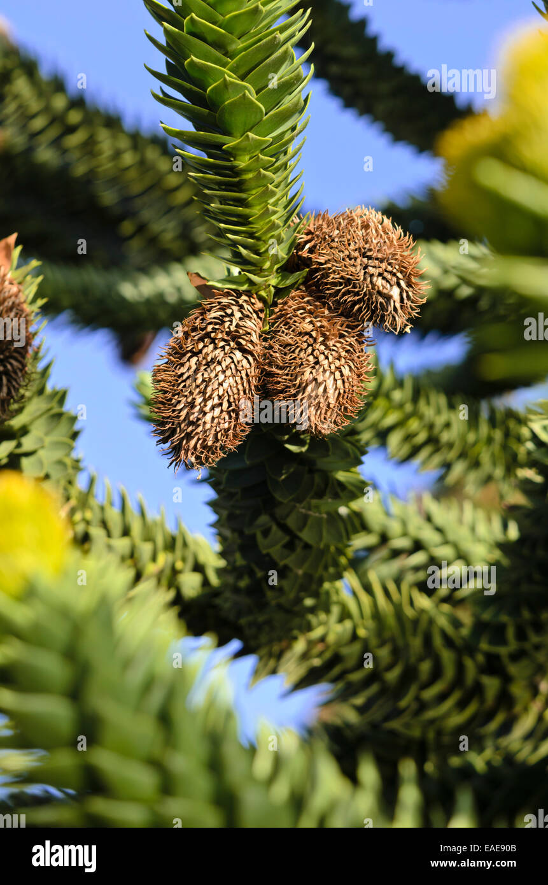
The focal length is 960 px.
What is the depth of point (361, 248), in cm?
52.5
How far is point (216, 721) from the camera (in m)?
0.441
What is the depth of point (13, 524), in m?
0.405
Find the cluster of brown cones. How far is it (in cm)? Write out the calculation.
Pixel: (290, 344)
Edges: (160, 440), (412, 243)
Apparent size = √((412 - 160)² + (440 - 243)²) = 320 px
Real size ≈ 17.0 cm
Distance = focal length · real size / apparent size = 960 · 17.0 / 320 = 51.0 cm
